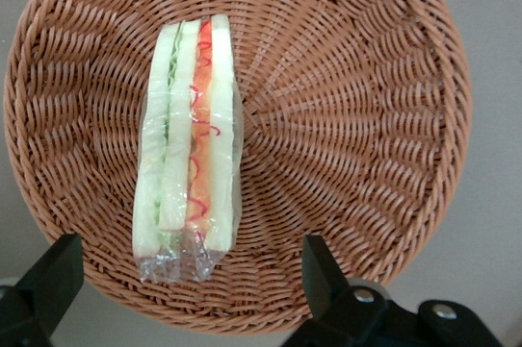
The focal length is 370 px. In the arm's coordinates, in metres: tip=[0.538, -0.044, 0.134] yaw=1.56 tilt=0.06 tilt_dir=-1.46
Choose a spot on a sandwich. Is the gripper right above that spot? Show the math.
Sandwich: at (187, 145)
Going straight down, the gripper lands at: (198, 230)
Offset right in the picture ≈ -0.007 m
Offset up in the picture ≈ 0.034 m
Picture right, in the arm's axes = (cos(yaw), sin(yaw)) = (cos(1.56), sin(1.56)) = (0.011, 1.000)
Picture up, in the arm's axes = (-sin(yaw), cos(yaw)) = (-1.000, 0.011)
Move = offset right × picture right + offset up × picture up = -0.007 × (0.011, 1.000) + 0.034 × (-1.000, 0.011) = (-0.034, -0.007) m
Goal = tip + move = (0.538, -0.044) + (-0.034, -0.007) = (0.504, -0.051) m
Distance to move = √((-0.034)² + (-0.007)²) = 0.035 m
Lined up (within 0.02 m)? 0.035 ≥ 0.02, so no
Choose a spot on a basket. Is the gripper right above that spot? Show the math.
Basket: at (346, 107)
Going straight down, the gripper lands at: (198, 230)
Offset right in the picture ≈ 0.094 m
Offset up in the picture ≈ 0.043 m
Picture right, in the arm's axes = (cos(yaw), sin(yaw)) = (cos(1.56), sin(1.56)) = (0.011, 1.000)
Picture up, in the arm's axes = (-sin(yaw), cos(yaw)) = (-1.000, 0.011)
Move = offset right × picture right + offset up × picture up = 0.094 × (0.011, 1.000) + 0.043 × (-1.000, 0.011) = (-0.042, 0.094) m
Goal = tip + move = (0.538, -0.044) + (-0.042, 0.094) = (0.496, 0.050) m
Distance to move = √((-0.042)² + 0.094²) = 0.103 m
Lined up (within 0.02 m)? 0.103 ≥ 0.02, so no
